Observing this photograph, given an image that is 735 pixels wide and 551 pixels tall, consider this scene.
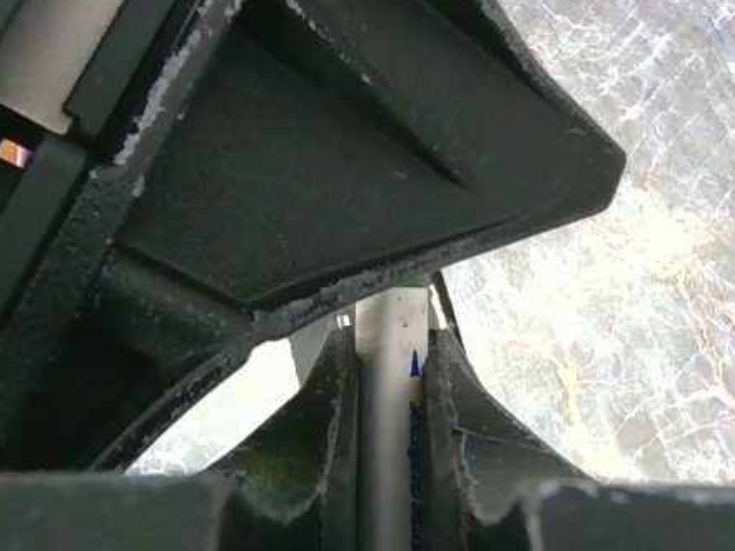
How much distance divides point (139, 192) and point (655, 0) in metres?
0.27

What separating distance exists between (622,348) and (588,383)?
0.071ft

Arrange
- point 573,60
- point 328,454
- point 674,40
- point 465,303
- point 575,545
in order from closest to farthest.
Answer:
point 575,545, point 328,454, point 674,40, point 573,60, point 465,303

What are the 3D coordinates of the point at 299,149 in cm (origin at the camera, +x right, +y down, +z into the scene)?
(-0.9, -1.7, 9.7)

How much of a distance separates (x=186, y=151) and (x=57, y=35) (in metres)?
0.02

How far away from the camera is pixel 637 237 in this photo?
0.951 ft

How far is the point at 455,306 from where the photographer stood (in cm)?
35.5

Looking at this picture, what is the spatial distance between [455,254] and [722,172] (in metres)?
0.20

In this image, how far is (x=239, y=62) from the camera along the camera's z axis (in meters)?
0.09

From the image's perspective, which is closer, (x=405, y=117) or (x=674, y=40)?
(x=405, y=117)

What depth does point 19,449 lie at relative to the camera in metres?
0.08

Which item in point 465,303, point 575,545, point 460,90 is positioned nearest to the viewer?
point 575,545

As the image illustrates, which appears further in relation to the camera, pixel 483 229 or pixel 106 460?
pixel 483 229

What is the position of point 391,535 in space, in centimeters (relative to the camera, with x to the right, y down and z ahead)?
(0.4, 4.0, 11.3)

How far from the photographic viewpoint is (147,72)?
0.08 meters

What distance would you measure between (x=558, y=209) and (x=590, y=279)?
196 mm

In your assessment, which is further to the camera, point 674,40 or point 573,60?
point 573,60

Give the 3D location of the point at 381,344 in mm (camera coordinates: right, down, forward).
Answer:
(3, 12, 123)

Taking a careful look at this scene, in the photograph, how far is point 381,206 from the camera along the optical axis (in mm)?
103

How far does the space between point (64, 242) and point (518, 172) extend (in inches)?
2.71

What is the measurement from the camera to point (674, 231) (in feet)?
0.91

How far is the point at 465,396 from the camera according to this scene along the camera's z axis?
0.10 metres

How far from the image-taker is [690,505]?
33 mm
